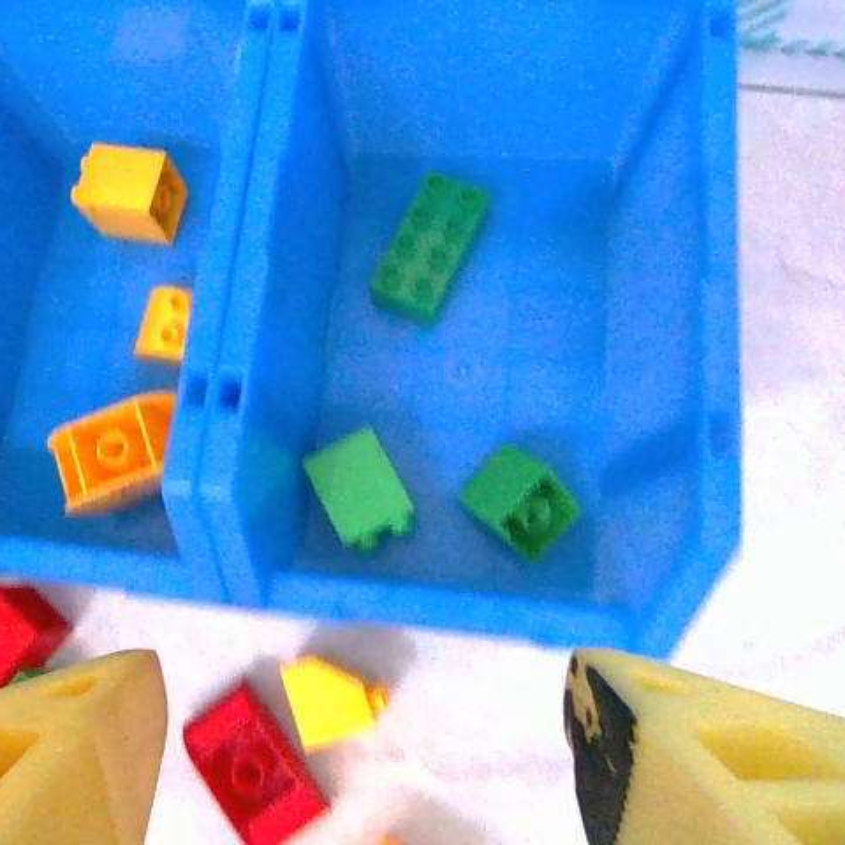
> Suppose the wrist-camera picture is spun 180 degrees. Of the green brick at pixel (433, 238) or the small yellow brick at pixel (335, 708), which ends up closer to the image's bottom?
The green brick
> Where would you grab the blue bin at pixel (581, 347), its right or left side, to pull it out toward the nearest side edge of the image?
Right
